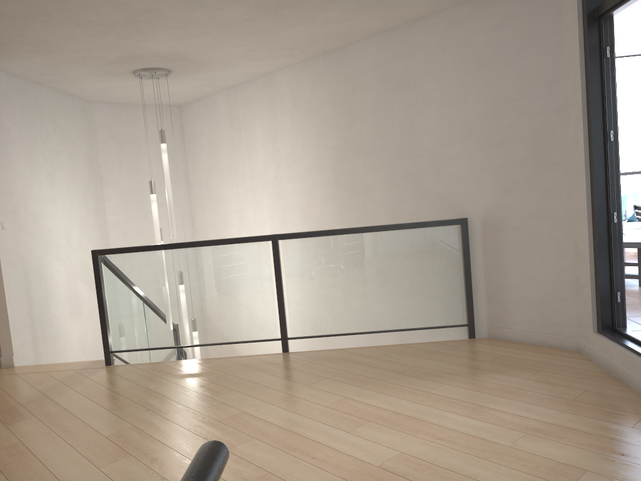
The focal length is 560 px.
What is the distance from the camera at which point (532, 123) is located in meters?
4.10

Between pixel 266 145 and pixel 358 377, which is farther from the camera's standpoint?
pixel 266 145

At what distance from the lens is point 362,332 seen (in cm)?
465

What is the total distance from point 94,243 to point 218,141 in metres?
2.00

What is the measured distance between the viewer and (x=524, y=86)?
411 cm

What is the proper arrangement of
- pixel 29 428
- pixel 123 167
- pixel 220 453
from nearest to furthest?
pixel 220 453 < pixel 29 428 < pixel 123 167

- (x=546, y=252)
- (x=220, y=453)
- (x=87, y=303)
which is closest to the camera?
(x=220, y=453)

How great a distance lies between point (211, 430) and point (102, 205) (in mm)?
4686

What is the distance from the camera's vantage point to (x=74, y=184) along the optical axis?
6.39m

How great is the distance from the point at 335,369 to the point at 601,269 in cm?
197

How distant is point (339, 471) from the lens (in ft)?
8.59

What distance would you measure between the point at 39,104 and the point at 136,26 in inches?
85.5

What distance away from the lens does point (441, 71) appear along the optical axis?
461 centimetres

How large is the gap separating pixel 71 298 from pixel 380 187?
3595 millimetres

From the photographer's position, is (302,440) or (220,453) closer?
(220,453)

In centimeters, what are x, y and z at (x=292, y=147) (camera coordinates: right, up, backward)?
(-31, 103, -614)

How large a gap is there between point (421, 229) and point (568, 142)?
1.27m

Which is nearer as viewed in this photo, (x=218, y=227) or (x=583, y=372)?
(x=583, y=372)

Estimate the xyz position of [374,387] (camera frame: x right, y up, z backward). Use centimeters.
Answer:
(35, -97, -368)

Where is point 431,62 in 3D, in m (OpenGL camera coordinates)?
(0.94, 1.50, -4.67)

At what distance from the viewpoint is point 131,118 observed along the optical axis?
7.37 m

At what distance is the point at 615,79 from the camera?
11.7 ft

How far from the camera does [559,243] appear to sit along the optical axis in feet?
13.3
